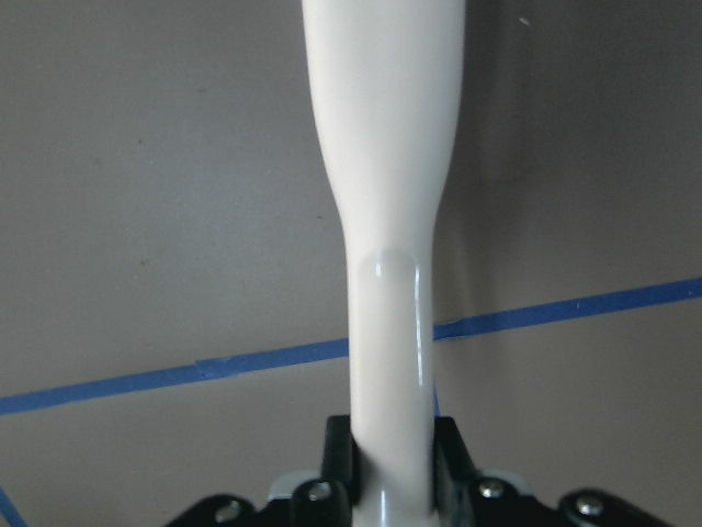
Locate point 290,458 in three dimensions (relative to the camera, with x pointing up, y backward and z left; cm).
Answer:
(-10.1, -25.8, 3.4)

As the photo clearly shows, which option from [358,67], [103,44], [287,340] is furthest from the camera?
[287,340]

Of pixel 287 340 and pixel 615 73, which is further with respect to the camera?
pixel 287 340

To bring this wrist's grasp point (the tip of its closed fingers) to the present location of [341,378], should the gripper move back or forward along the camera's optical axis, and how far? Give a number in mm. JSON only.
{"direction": "forward", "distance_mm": 77}

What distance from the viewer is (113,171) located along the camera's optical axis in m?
0.196

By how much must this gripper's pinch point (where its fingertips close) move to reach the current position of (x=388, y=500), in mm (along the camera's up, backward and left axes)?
(-5, 23, 2)

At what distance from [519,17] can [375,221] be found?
94mm

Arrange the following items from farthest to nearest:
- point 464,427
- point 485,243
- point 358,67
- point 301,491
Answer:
1. point 464,427
2. point 485,243
3. point 358,67
4. point 301,491

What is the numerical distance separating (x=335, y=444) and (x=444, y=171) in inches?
3.20

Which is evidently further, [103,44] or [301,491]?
[103,44]

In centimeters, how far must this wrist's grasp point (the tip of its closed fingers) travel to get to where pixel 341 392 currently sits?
8.3

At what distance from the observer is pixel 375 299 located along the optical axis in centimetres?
13.7

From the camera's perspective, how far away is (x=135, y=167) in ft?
0.639

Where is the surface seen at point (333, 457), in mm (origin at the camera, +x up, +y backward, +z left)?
(-51, -132, 6)

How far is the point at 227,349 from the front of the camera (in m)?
0.231

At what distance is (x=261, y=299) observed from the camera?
0.219 m

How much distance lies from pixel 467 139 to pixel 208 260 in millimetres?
115

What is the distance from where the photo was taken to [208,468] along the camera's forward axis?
26.2 centimetres

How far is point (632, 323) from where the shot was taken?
22.3 centimetres

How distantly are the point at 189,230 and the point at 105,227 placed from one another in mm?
34

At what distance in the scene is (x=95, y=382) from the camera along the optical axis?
239mm

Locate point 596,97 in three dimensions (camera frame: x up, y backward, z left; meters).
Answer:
(0.059, -0.182, -0.086)

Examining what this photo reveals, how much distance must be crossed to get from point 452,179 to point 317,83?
0.075 metres

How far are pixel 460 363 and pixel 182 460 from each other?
15.0 cm

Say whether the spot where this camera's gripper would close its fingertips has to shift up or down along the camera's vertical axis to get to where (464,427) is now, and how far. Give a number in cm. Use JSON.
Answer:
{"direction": "down", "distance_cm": 2.2}

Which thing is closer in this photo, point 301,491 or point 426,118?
point 301,491

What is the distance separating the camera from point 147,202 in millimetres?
201
